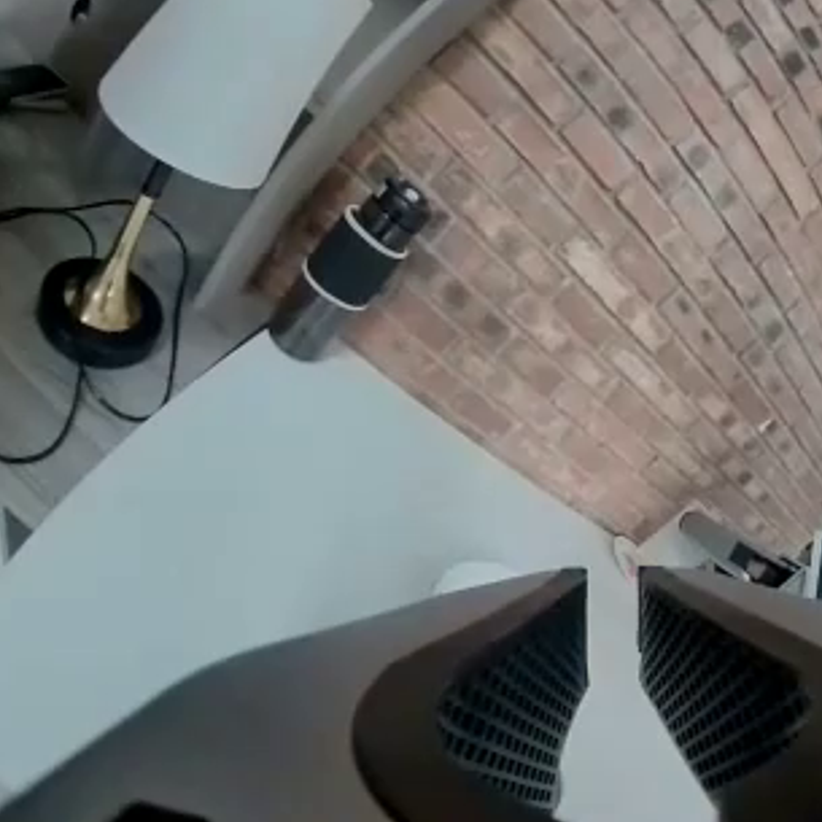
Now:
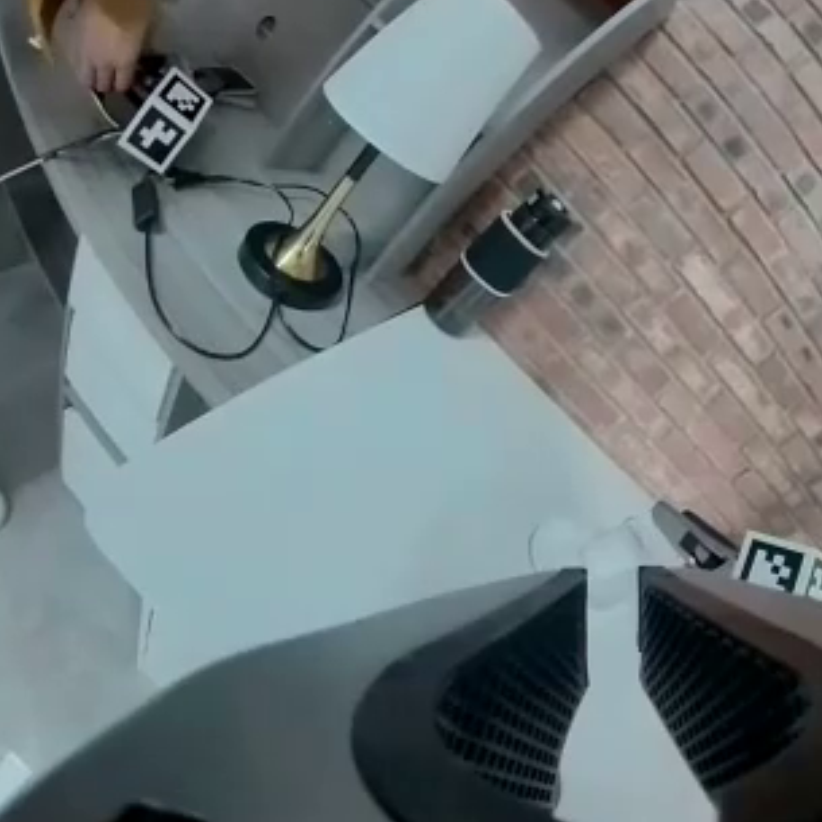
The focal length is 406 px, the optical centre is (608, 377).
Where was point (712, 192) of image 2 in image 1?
[596, 169]
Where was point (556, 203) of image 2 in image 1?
[411, 193]
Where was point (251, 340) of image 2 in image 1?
[60, 426]
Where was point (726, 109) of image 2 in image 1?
[608, 73]
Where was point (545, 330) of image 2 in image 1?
[417, 338]
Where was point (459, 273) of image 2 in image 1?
[304, 286]
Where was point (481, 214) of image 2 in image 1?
[326, 209]
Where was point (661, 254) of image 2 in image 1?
[542, 241]
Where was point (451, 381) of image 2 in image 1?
[309, 421]
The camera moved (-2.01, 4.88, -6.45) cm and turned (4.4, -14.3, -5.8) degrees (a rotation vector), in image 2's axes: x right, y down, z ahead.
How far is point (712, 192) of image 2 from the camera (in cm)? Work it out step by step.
Same point in image 1: (596, 169)
Lens distortion: too large to triangulate
Depth ≈ 61.0 cm
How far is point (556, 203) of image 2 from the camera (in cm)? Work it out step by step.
Same point in image 1: (411, 193)
Lens distortion: too large to triangulate
Depth ≈ 53.7 cm
